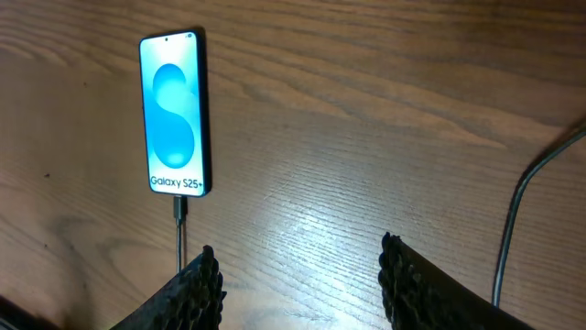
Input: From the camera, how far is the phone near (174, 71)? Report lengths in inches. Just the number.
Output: 11.0
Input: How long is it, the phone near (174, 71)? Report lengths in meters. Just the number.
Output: 0.155
